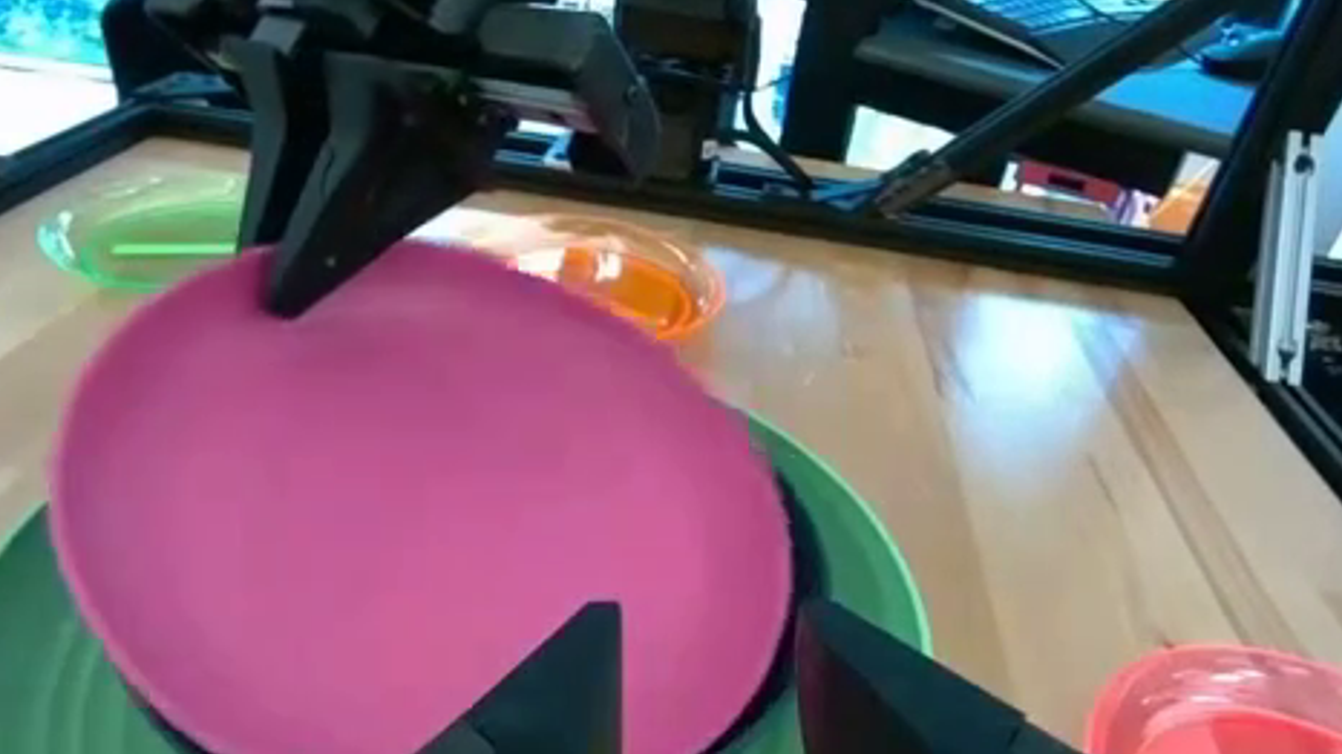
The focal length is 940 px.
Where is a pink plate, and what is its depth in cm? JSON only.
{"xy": [395, 470], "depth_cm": 27.5}
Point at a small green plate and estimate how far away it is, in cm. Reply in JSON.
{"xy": [50, 752], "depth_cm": 22.7}
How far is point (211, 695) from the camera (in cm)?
20.3
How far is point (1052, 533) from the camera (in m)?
0.387
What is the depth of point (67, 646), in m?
0.250
